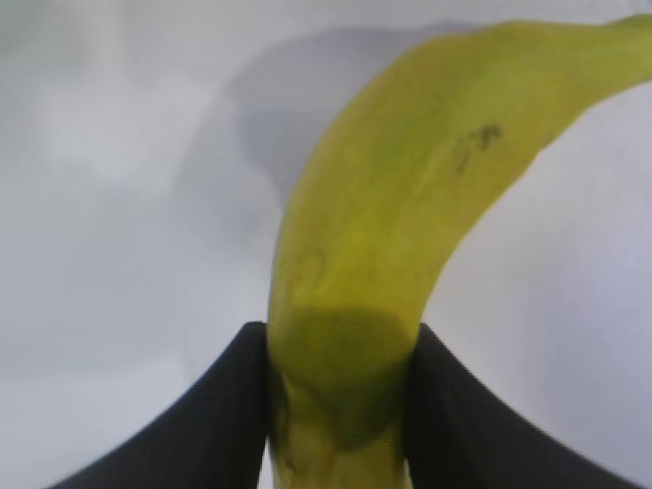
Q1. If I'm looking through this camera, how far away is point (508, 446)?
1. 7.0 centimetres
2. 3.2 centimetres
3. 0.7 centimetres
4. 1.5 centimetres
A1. 1

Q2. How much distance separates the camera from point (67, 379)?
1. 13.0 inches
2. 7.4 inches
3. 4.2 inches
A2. 2

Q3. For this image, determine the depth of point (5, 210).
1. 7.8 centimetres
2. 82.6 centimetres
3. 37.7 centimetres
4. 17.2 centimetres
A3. 4

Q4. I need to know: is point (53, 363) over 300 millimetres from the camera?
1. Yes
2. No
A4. 2

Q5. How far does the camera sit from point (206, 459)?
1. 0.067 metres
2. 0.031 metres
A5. 1

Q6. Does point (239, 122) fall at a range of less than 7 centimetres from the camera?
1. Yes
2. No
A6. 2

